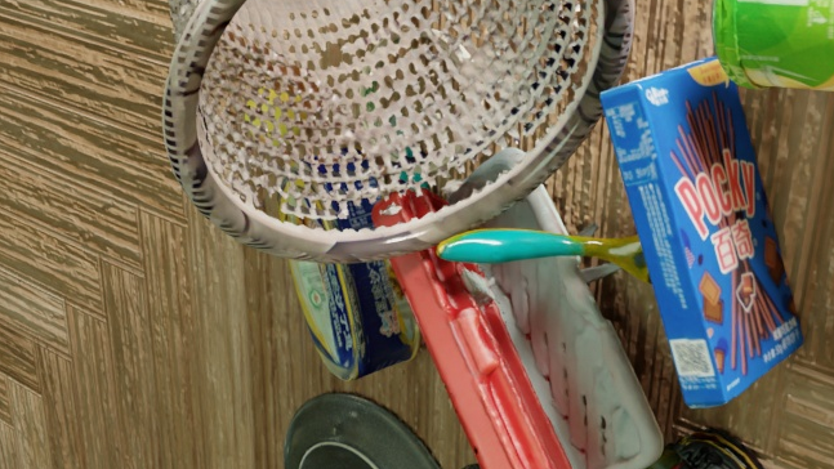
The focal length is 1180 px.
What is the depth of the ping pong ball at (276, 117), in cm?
78.0
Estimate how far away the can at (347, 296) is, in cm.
76.8
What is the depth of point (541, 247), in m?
0.62
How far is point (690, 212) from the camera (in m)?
0.57
